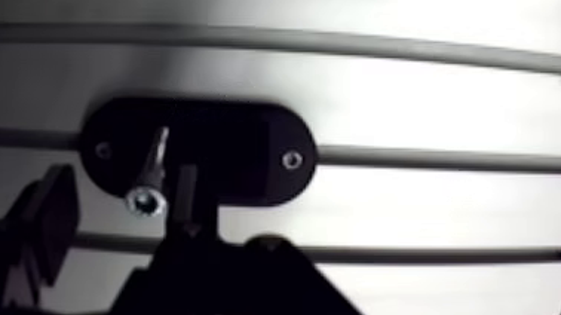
Distance of the surface at (x=445, y=110) relative to the surface at (x=385, y=124)?
0.030 m
Next, the distance between the surface at (x=95, y=251) and the surface at (x=532, y=63).
0.232 m
From where this photo was taken, how far away is the surface at (x=36, y=207)?
0.141 m
What's the straight distance from the surface at (x=153, y=186) over to the surface at (x=36, y=207)?
0.063 m
0.5 m — is the surface at (x=532, y=63) closer than that to the camera?
yes
What distance is the surface at (x=445, y=110) from the camera at?
0.253 m
From the camera, how far is the surface at (x=153, y=186)?
0.201 m
how far away is the surface at (x=95, y=251) from the camera in this shot
0.265 m
